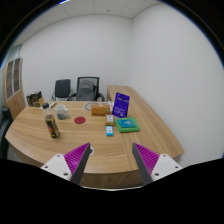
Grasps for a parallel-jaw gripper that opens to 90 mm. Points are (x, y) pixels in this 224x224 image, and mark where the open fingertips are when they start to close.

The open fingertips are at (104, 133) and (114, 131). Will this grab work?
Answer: Yes

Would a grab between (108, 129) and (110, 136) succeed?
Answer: No

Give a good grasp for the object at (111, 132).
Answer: [[104, 131], [113, 131]]

